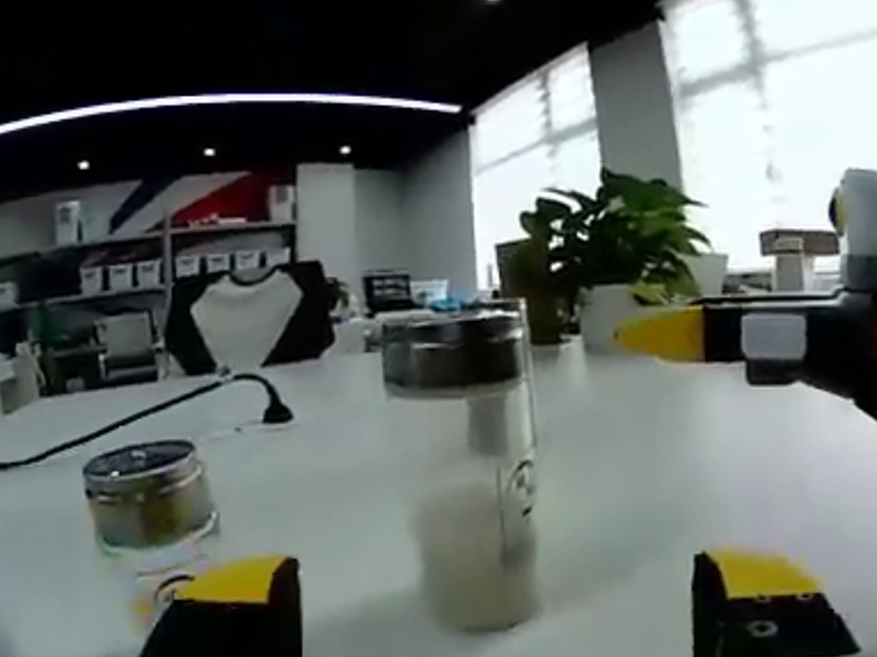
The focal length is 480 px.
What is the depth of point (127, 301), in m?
3.774
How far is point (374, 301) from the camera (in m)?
3.197
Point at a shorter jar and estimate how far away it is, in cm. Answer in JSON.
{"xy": [156, 525], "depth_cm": 10.7}
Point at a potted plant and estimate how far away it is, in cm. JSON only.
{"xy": [614, 248], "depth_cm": 90.2}
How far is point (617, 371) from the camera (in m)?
0.720
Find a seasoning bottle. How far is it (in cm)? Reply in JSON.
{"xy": [456, 376], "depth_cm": 15.8}
